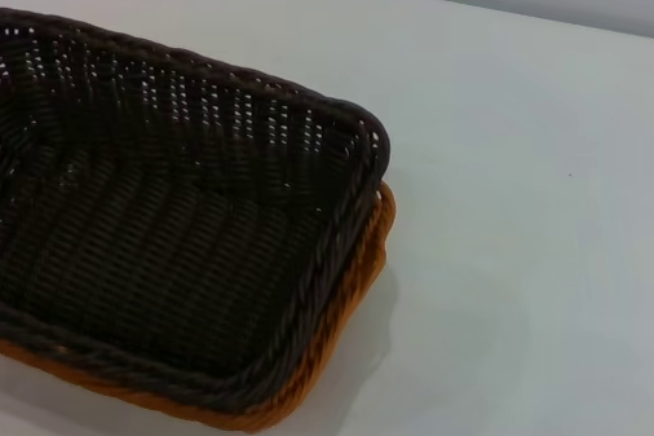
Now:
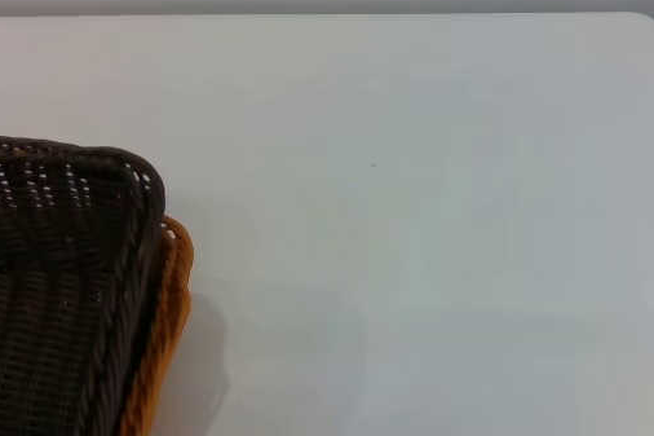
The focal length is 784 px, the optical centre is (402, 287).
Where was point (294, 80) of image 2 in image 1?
[519, 78]
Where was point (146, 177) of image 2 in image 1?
[375, 136]
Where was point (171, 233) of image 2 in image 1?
[378, 194]
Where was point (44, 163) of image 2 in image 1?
[288, 104]
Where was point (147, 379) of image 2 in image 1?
[334, 321]
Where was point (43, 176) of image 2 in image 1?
[284, 116]
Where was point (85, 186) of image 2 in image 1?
[319, 133]
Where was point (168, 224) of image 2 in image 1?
[382, 185]
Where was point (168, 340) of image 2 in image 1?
[358, 291]
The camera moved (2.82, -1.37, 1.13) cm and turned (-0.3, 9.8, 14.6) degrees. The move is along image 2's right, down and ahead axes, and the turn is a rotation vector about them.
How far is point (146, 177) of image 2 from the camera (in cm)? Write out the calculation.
In image 1: (375, 136)
Lens distortion: small
With the camera's turn undone = (375, 136) rotated by (0.3, -9.8, -14.6) degrees = (201, 157)
Disparity in x = 201 − 146 = 55 px
Pixels from centre = 201 − 402 = -201 px
Depth = (focal length × move right − pixels from centre × move ahead) ÷ disparity = (784 × 2.82 − (-201) × 1.13) ÷ 55 = (2210.88 − (-227.13)) ÷ 55 = 2438.01 ÷ 55 = 44.3 cm
